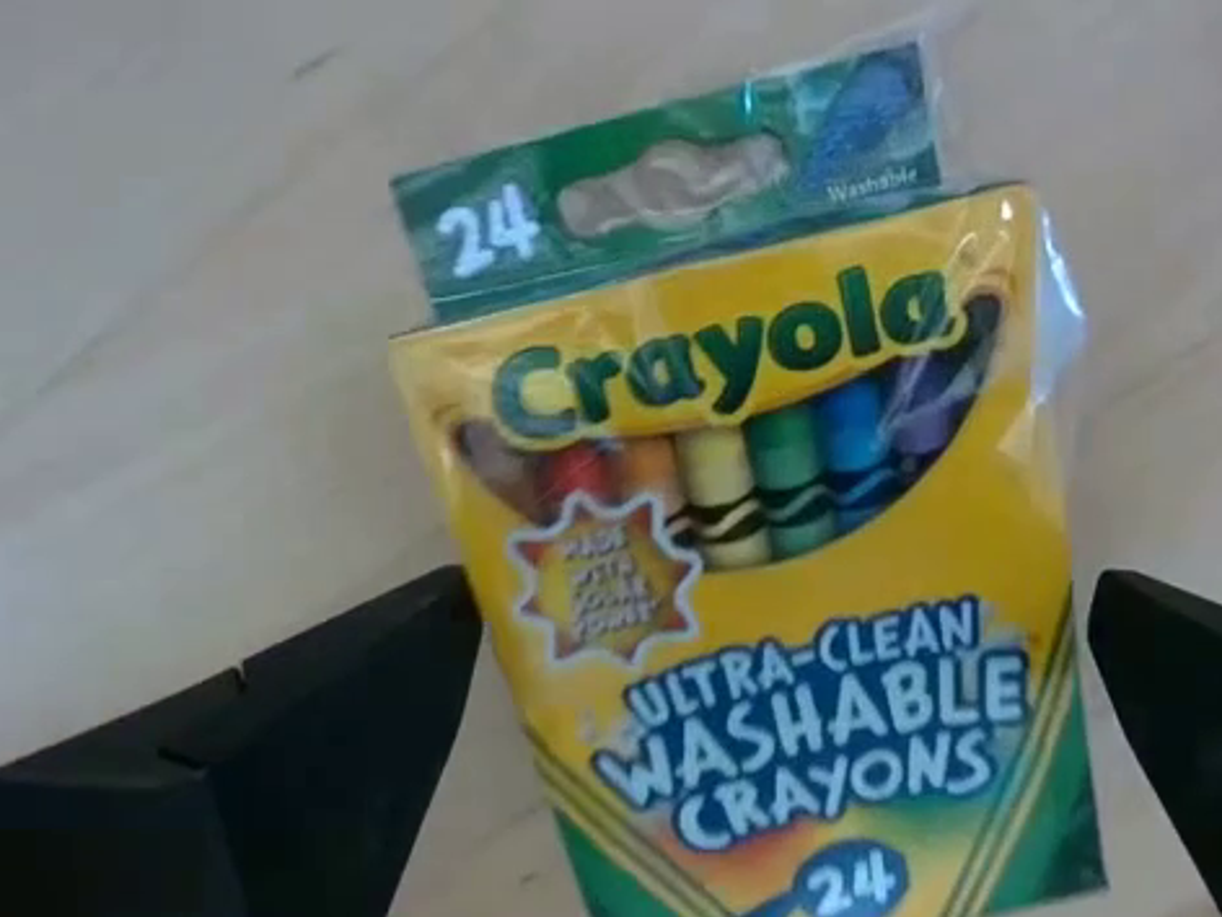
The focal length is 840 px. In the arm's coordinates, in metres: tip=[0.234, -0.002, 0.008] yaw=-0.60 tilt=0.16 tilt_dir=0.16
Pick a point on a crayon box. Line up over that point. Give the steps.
Crayon box: at (767, 519)
Going straight down, the gripper lands at: (783, 621)
Error right in the image ≈ -0.005 m
Error up in the image ≈ 0.017 m
Image right, in the arm's axes = (cos(yaw), sin(yaw)) = (cos(-0.60), sin(-0.60)) = (0.825, -0.565)
Image up, in the arm's axes = (-sin(yaw), cos(yaw)) = (0.565, 0.825)
Move = error right · image right + error up · image up = -0.005 · (0.825, -0.565) + 0.017 · (0.565, 0.825) = (0.005, 0.017) m
Goal = tip + move = (0.234, -0.002) + (0.005, 0.017) = (0.239, 0.015) m
Distance to move = √(0.005² + 0.017²) = 0.018 m
Lined up already (within 0.02 m)? 0.018 < 0.02, so yes
